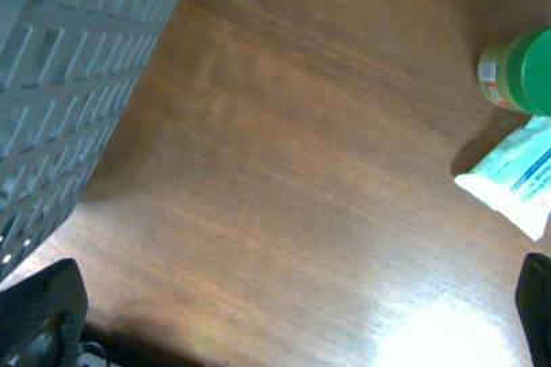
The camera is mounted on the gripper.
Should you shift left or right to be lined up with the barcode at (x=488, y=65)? right
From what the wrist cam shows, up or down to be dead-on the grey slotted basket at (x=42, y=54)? up
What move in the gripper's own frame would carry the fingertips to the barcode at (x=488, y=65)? right 15.0 cm; down 4.2 cm; forward 27.5 cm
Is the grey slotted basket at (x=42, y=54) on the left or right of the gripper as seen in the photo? left
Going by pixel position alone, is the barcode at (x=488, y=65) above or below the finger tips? above
